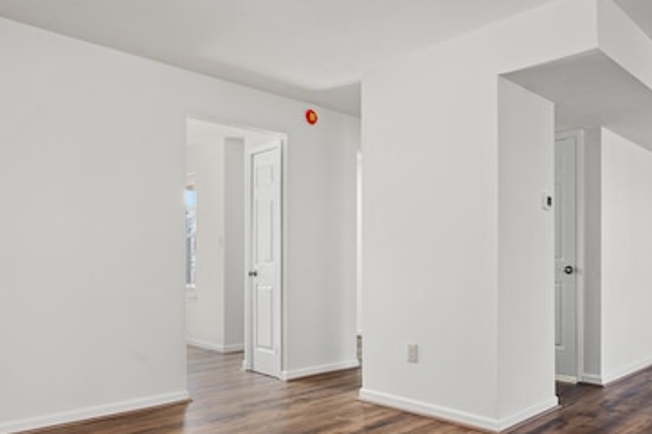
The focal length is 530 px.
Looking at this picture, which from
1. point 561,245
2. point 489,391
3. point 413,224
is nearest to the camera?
point 489,391

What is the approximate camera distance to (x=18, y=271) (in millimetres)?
3489

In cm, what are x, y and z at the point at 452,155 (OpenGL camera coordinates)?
(85, 40, -352)

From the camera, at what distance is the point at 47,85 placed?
12.1 feet

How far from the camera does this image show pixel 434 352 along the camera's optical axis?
138 inches

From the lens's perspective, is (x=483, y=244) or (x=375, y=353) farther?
(x=375, y=353)

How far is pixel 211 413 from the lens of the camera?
3.70m

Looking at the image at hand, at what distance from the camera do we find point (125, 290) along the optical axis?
3.90 m

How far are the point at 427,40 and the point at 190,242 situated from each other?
4.59 meters

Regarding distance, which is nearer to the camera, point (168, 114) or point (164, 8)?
point (164, 8)

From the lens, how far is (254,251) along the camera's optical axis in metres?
5.25

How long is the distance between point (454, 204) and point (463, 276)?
48cm

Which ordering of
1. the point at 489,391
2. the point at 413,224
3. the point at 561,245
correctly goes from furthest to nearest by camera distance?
the point at 561,245
the point at 413,224
the point at 489,391

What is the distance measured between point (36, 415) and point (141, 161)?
5.95 ft

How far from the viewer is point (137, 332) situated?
3928 mm

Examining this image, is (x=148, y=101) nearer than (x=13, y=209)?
No

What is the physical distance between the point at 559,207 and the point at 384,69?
205 cm

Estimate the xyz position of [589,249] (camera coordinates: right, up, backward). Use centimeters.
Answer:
(232, -28, -446)

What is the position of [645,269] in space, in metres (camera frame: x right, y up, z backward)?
(3.28, -0.53, -5.12)

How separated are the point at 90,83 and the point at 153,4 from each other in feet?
2.94

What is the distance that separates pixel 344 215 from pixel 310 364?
1487 mm

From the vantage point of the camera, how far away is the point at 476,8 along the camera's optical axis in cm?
311

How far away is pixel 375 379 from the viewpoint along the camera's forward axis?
3882 mm
